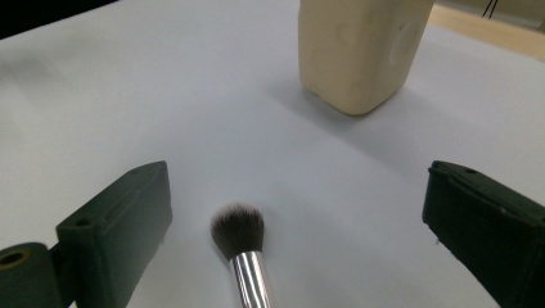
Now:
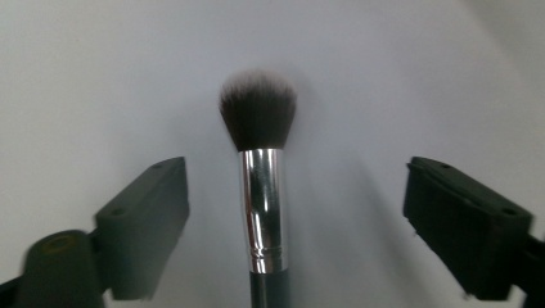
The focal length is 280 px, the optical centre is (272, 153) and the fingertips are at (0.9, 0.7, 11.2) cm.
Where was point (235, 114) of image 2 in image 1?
[223, 233]
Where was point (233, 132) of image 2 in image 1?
[222, 248]
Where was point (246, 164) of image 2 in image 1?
[236, 266]
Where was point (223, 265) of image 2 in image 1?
out of view
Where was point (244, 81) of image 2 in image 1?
[226, 210]
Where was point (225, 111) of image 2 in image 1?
[215, 233]
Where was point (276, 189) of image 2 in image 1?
[261, 280]
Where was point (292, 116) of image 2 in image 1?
[262, 227]
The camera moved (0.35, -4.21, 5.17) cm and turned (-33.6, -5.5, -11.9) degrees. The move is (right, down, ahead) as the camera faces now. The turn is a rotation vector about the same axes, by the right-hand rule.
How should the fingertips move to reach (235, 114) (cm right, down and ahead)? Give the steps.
Same point in image 1: (223, 233)
Lens distortion: small
Corrected for the turn = (223, 233) rotated by (33.6, 5.5, 11.9) degrees = (252, 56)
Shift in y = 56 - 114 = -58 px
Pixels from centre = 56 - 153 = -97 px
Depth = (focal length * move down - pixels from centre * move ahead) / shift = (280 * (-4.21) - (-97) * 5.17) / (-58) = (-1178.8 - (-501.49)) / (-58) = -677.31 / (-58) = 11.7 cm
Right of the camera = (x - centre x) * depth / focal length = (235 - 272) * 11.7 / 280 = -1.5 cm
Down from the camera = (y - centre y) * depth / focal length = (114 - 153) * 11.7 / 280 = -1.6 cm
From the fingertips = (right, down, depth) - fingertips = (-1.5, -1.6, 11.7) - (0.9, 0.7, 11.2) = (-2.4, -2.3, 0.5) cm
Would the fingertips close on that exact spot? no
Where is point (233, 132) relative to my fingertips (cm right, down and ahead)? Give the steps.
Same point in image 1: (222, 248)
Lens distortion: small
Corrected for the turn = (222, 248) rotated by (33.6, 5.5, 11.9) degrees = (250, 70)
Shift in y = 70 - 132 = -62 px
Pixels from centre = 70 - 153 = -83 px
Depth = (focal length * move down - pixels from centre * move ahead) / shift = (280 * (-4.21) - (-83) * 5.17) / (-62) = (-1178.8 - (-429.11)) / (-62) = -749.69 / (-62) = 12.1 cm
Right of the camera = (x - centre x) * depth / focal length = (233 - 272) * 12.1 / 280 = -1.7 cm
Down from the camera = (y - centre y) * depth / focal length = (132 - 153) * 12.1 / 280 = -0.9 cm
From the fingertips = (right, down, depth) - fingertips = (-1.7, -0.9, 12.1) - (0.9, 0.7, 11.2) = (-2.6, -1.6, 0.9) cm
Would the fingertips close on that exact spot? maybe
